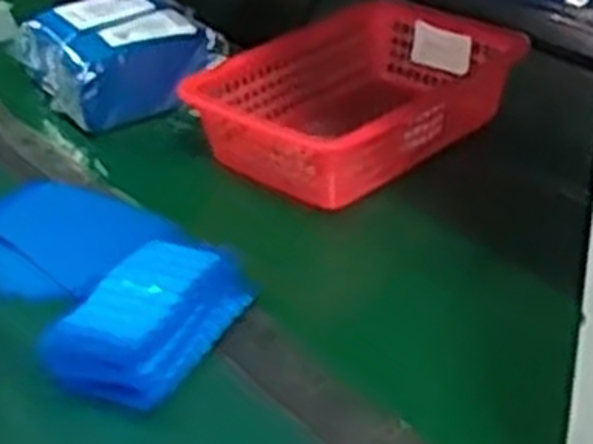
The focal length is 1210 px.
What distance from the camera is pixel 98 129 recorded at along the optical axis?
3.007 ft

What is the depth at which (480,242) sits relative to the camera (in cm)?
87.7

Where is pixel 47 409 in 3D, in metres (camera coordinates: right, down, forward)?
(-0.129, 0.097, 0.624)

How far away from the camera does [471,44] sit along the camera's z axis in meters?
0.930

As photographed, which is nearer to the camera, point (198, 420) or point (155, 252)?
point (198, 420)

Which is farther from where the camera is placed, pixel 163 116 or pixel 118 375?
pixel 163 116

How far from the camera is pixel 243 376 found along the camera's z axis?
65.2cm

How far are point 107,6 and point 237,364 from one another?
43.5 cm

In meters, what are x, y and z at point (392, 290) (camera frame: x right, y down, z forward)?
(0.067, 0.048, 0.871)

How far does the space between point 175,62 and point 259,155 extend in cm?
16.2

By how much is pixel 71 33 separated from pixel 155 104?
0.093 metres

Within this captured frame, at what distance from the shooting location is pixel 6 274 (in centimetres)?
74.3

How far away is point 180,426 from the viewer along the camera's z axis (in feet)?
2.013

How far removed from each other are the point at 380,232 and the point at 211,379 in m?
0.272

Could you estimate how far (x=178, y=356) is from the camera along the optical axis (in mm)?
657

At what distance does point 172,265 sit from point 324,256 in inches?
8.23

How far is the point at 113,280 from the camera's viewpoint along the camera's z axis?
0.692 meters

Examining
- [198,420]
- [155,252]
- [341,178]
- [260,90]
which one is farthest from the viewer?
[260,90]

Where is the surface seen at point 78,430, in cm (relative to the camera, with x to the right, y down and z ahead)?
(-11.1, 10.6, 61.1)

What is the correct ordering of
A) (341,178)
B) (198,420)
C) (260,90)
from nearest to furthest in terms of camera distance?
(198,420) → (341,178) → (260,90)

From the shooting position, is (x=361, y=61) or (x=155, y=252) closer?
(x=155, y=252)

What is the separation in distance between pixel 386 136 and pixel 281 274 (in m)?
0.149

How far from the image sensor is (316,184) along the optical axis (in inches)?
30.90
